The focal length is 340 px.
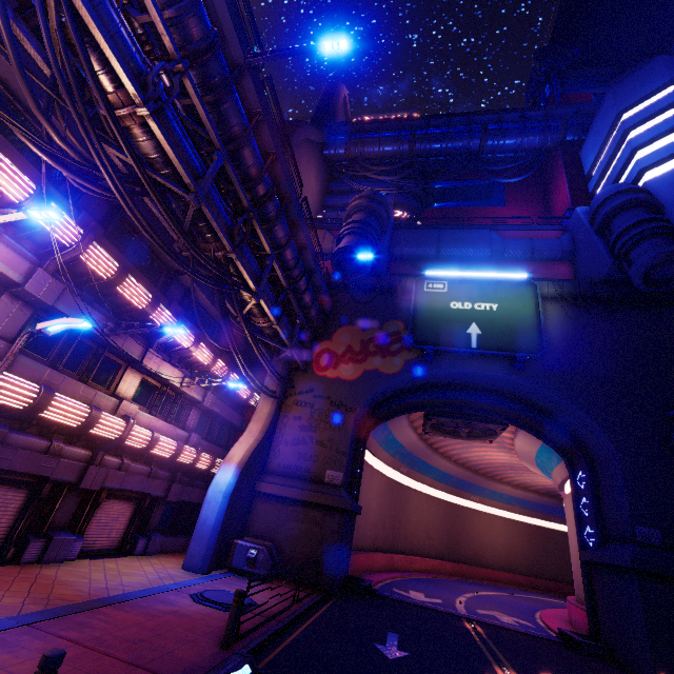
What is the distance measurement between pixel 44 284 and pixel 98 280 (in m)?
1.82

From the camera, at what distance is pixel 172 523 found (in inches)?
686

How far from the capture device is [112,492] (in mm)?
13500

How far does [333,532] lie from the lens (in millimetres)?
16609

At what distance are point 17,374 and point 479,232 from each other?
2857cm

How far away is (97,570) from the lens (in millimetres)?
11242

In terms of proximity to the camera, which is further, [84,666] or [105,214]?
[105,214]

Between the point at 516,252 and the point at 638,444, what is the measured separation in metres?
14.9

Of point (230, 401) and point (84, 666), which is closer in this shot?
point (84, 666)

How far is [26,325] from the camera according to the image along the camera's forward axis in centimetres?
1027

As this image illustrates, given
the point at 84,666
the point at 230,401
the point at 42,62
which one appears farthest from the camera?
the point at 230,401

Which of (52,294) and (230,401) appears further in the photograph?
(230,401)

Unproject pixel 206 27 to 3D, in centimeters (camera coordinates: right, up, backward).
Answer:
(-364, 865, -943)

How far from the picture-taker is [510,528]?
4597cm

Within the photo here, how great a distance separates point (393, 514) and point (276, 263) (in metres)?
28.1

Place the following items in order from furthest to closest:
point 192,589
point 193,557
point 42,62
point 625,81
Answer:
point 625,81, point 193,557, point 192,589, point 42,62

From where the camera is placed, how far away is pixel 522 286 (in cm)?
2144

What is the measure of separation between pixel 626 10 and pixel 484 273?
56.7m

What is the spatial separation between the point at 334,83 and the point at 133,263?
4769 cm

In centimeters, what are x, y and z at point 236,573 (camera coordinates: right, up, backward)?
(-448, -1053, -1501)

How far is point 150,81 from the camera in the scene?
8352 mm

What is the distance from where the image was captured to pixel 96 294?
12.3 m

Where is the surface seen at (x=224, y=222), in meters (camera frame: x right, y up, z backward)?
(-4.06, 4.14, -12.21)
